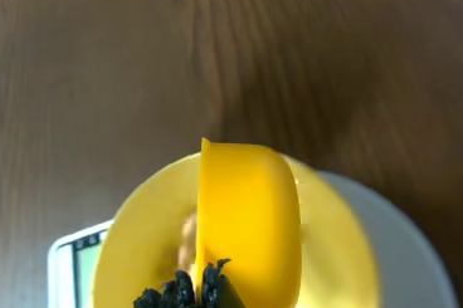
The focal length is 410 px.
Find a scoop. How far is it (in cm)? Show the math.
Pixel: (252, 231)
Edges: (196, 234), (300, 234)
Span in the image = 300 - 196 = 104 px
Physical span ≈ 3.2 cm
Distance = focal length * physical span / span in the image = 410 * 3.2 / 104 = 12.6 cm
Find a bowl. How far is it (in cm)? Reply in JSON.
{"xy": [133, 255], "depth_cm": 20.1}
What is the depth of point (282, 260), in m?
0.117
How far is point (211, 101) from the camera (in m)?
0.304
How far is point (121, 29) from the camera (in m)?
0.370
